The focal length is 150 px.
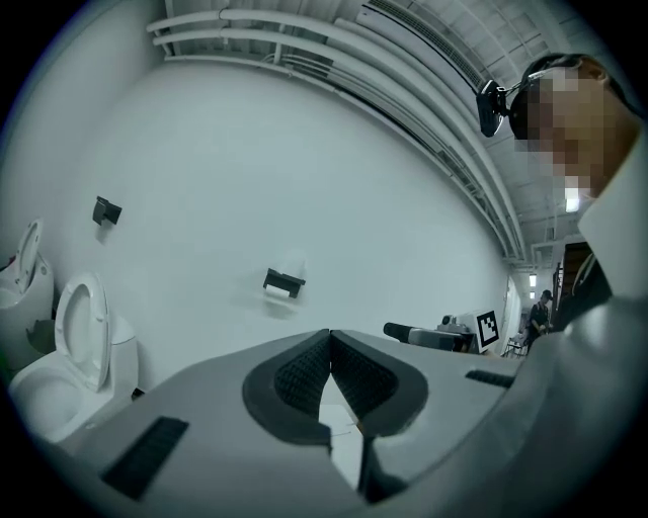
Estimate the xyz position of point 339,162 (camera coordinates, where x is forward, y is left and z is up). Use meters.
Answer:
(0.872, -0.091, 0.604)

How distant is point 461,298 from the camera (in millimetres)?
1254

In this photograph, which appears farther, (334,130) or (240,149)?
(334,130)

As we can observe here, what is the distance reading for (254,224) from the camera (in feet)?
2.265

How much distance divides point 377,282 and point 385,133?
1257 mm

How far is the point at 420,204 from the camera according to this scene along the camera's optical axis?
1.094 meters

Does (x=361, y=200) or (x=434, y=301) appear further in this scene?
(x=434, y=301)

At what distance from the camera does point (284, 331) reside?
70.1 cm

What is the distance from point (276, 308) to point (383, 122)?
5.536 ft

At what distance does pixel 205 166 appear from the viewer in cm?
61.0

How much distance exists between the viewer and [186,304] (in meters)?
0.553

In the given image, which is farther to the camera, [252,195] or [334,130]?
[334,130]

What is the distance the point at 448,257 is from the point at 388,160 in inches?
39.39

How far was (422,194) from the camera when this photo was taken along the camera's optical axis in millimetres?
1119

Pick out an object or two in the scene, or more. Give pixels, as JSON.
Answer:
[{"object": "holder", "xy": [285, 280]}]

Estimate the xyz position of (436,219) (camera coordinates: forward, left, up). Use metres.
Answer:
(1.158, -0.989, 0.343)

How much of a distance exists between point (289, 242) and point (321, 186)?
371mm

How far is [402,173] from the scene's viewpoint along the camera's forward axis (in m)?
1.058
